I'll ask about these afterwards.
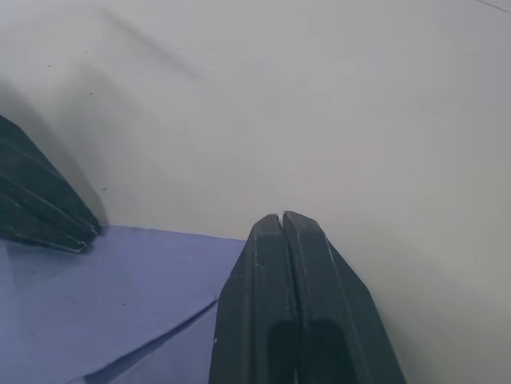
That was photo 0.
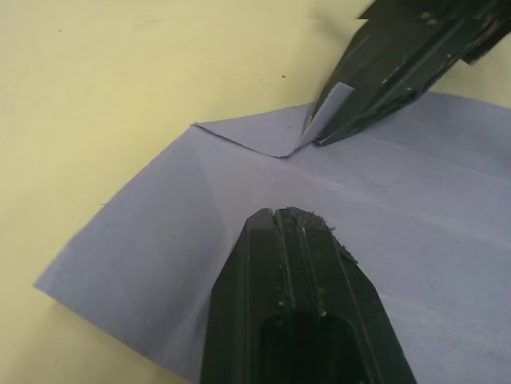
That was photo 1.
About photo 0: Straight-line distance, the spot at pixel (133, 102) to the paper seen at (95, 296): 9.0 centimeters.
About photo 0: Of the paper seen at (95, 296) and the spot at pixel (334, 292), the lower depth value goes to the spot at pixel (334, 292).
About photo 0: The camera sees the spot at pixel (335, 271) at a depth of 6.7 centimeters.
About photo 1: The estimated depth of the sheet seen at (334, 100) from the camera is 11.0 centimeters.
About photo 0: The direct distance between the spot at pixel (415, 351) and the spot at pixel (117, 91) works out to 15.5 centimeters.
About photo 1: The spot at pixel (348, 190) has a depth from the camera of 10.9 centimeters.
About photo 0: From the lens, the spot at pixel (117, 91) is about 14.8 centimeters away.
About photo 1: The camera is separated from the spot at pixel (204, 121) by 12.5 centimeters.
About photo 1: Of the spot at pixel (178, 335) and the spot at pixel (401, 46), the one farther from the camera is the spot at pixel (401, 46).
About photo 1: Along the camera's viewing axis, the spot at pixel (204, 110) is 12.7 centimeters out.
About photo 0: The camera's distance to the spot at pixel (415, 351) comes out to 7.9 centimeters.
